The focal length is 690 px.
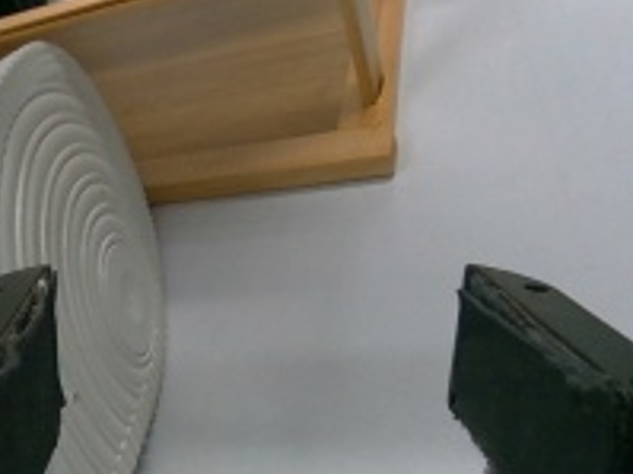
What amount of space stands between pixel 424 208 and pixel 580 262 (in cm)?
5.3

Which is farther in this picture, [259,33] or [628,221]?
[259,33]

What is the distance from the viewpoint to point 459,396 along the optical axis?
101mm

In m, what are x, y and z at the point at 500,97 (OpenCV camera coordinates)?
(0.068, -0.053, 0.280)

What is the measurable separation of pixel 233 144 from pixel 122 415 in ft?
0.474

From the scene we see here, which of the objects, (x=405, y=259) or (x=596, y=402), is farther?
(x=405, y=259)

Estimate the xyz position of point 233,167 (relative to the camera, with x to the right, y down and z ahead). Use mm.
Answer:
(-34, -28, 277)

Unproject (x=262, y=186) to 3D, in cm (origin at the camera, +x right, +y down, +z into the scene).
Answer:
(-2.2, -2.0, 27.4)

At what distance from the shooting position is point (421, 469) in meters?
0.181

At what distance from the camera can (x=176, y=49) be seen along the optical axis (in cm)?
37.8

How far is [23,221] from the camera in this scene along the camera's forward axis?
157 millimetres

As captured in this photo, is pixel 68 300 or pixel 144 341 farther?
pixel 144 341

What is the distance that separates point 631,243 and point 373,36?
0.395ft

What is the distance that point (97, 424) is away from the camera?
0.172 m

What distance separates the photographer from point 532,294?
0.313ft

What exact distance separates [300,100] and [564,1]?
0.116m

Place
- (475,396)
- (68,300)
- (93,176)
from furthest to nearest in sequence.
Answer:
1. (93,176)
2. (68,300)
3. (475,396)

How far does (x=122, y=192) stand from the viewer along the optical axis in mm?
221

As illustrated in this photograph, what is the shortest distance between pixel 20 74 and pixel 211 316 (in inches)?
3.98

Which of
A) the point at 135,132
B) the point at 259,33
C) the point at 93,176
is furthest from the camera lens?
the point at 259,33

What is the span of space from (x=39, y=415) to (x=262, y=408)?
4.87 inches

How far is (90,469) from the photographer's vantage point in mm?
165

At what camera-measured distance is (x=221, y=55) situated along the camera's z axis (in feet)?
1.173
